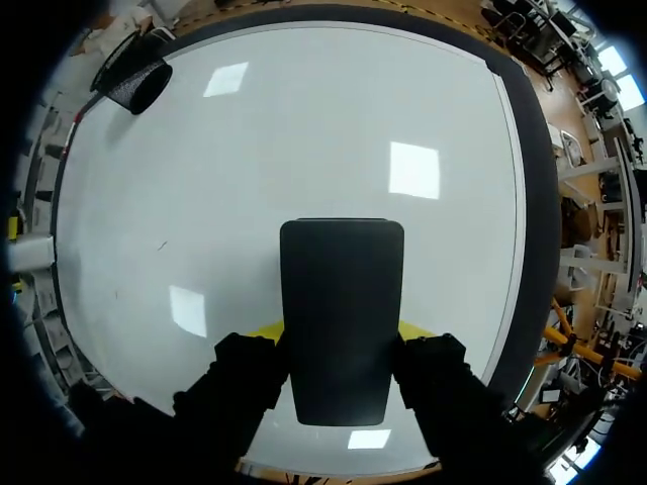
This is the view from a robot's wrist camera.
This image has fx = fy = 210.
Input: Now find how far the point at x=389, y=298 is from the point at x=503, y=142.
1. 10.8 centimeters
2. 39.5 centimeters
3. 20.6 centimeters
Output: 3.
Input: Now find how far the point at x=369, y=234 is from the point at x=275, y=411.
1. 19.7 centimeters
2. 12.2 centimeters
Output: 1.
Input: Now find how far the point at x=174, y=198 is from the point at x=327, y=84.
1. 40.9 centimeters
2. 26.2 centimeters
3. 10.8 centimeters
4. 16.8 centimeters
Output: 4.
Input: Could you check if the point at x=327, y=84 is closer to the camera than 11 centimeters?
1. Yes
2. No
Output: 2.
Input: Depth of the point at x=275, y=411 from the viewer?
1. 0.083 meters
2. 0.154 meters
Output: 2.
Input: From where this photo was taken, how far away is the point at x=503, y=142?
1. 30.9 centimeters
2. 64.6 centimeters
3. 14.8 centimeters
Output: 3.
